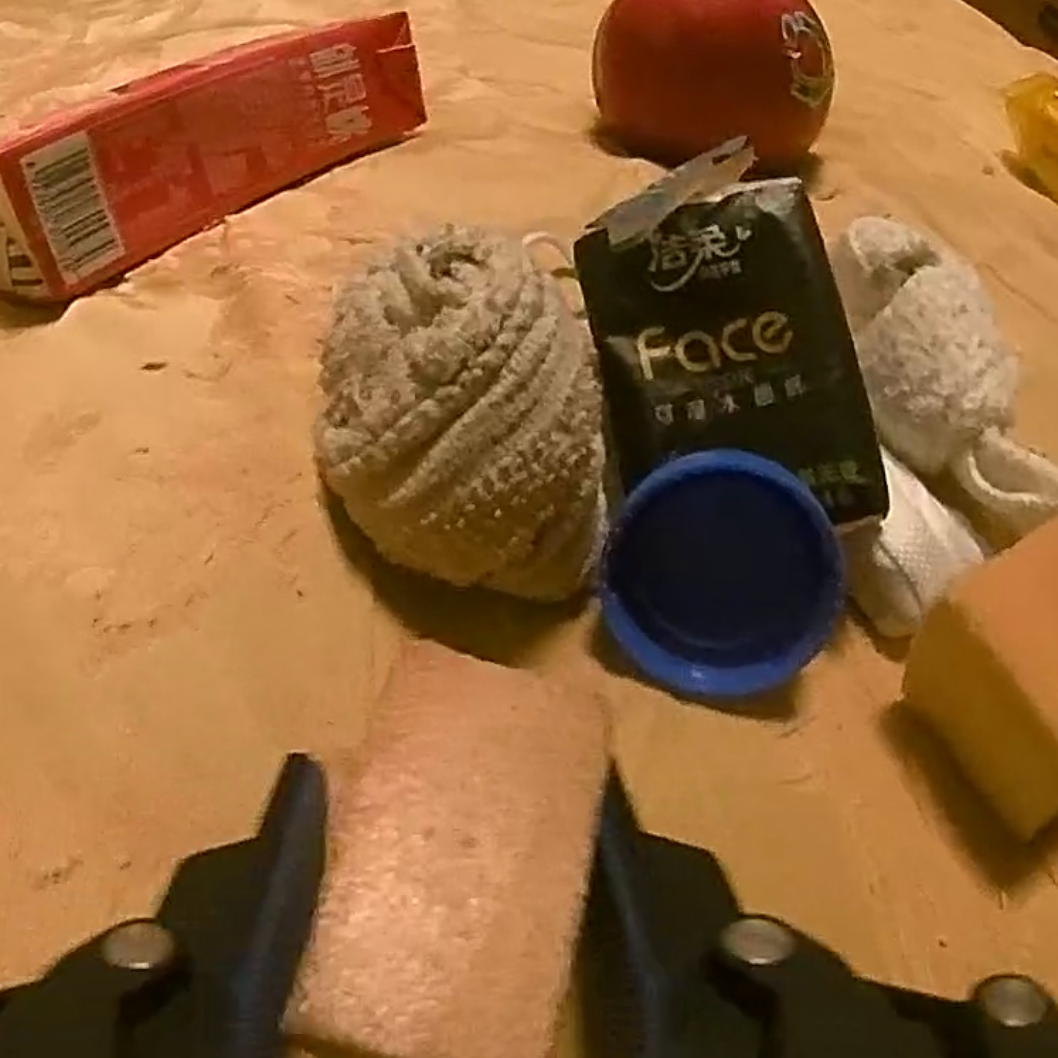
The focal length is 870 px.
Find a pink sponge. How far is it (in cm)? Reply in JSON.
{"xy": [461, 857], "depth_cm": 9.5}
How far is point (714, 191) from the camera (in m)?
0.14
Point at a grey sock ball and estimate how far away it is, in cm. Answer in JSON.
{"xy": [461, 429], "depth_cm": 12.0}
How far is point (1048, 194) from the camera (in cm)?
26.5
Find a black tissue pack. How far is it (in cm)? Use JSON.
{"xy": [727, 332], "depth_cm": 13.9}
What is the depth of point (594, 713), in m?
0.11
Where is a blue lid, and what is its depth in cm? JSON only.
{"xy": [717, 571], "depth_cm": 13.2}
